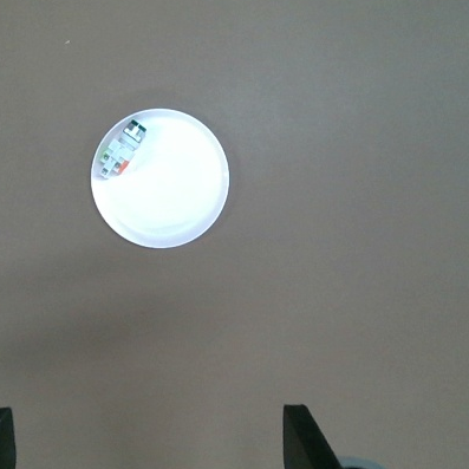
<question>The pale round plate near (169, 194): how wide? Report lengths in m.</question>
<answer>0.183</answer>
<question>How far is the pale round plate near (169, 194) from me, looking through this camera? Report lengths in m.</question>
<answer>0.625</answer>
